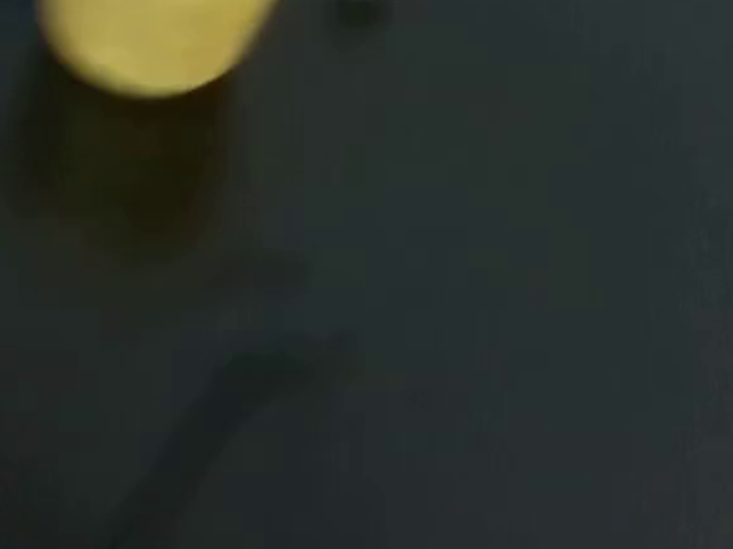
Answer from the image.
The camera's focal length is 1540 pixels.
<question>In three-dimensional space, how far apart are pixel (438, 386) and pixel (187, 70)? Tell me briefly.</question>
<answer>The vector from pixel (438, 386) to pixel (187, 70) has a length of 11.9 centimeters.</answer>
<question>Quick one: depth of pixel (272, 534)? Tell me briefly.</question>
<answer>In camera coordinates, pixel (272, 534) has a depth of 40.4 centimeters.</answer>
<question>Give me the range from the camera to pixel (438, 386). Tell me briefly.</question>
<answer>From where the picture was taken, pixel (438, 386) is about 44.3 centimeters away.</answer>
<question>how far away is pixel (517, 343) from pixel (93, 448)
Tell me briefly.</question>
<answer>Between pixel (93, 448) and pixel (517, 343), the distance is 13.1 centimeters.</answer>
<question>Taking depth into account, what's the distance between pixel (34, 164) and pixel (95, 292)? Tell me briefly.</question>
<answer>A straight line from pixel (34, 164) to pixel (95, 292) would be 4.4 centimeters long.</answer>
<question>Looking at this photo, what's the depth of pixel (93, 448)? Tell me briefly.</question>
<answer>Pixel (93, 448) has a depth from the camera of 40.1 centimeters.</answer>
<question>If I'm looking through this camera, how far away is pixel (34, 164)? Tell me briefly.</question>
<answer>Pixel (34, 164) appears at a camera distance of 43.9 centimeters.</answer>
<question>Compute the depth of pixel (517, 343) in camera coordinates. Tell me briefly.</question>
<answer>Pixel (517, 343) lies at roughly 45.8 centimeters from the camera.</answer>
